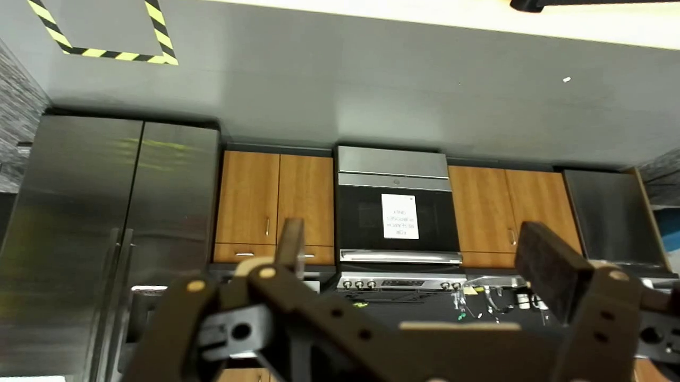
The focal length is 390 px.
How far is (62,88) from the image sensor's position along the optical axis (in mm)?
1754

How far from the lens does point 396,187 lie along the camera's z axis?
7.473 ft

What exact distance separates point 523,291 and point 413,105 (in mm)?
1434

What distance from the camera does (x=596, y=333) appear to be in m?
0.084

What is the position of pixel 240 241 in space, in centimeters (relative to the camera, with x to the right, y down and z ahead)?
(-52.4, 25.6, 203.0)

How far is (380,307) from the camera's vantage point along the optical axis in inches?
95.08

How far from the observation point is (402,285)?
6.901ft

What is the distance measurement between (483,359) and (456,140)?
2.230m

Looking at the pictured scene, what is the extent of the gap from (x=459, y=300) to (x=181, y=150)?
1.824 meters

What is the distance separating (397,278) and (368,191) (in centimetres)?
51.9

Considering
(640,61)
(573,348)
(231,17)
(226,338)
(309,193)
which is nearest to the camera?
(573,348)

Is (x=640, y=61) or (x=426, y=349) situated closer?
(x=426, y=349)

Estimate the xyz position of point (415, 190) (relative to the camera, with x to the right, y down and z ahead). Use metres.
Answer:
(0.439, -0.011, 2.288)

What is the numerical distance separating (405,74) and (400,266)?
3.213 ft

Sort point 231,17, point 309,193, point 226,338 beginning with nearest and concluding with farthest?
point 226,338, point 231,17, point 309,193

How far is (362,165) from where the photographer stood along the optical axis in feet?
7.539

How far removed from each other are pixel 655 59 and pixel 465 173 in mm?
1047

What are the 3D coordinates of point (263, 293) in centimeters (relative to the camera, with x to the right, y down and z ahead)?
(-2.1, 2.7, 10.4)

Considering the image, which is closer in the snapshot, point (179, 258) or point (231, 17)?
point (231, 17)

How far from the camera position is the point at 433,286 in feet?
6.968

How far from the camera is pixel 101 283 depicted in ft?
5.377

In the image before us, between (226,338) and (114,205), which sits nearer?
(226,338)

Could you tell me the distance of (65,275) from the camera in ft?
5.331
